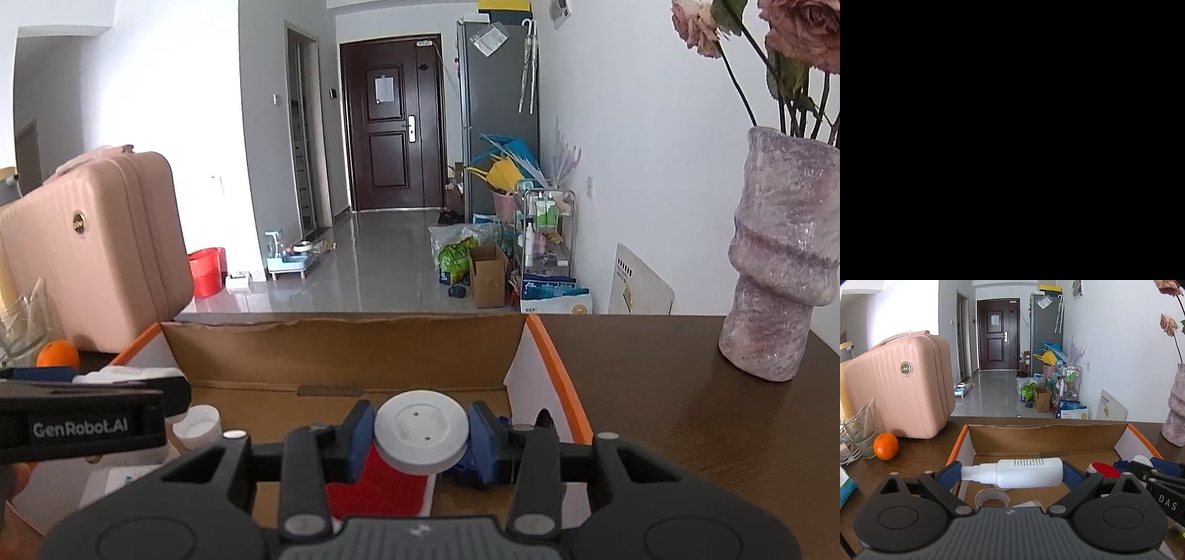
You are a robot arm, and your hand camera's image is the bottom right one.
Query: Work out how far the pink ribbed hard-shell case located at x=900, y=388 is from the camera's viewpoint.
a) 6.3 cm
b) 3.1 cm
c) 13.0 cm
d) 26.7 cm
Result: d
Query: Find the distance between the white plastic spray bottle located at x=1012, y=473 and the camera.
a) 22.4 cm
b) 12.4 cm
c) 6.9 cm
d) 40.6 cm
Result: b
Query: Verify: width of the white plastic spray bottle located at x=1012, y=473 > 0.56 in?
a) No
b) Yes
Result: b
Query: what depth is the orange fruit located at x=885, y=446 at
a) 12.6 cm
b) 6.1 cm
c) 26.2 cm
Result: c
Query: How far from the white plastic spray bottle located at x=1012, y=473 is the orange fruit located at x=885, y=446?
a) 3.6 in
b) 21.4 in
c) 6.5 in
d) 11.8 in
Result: d
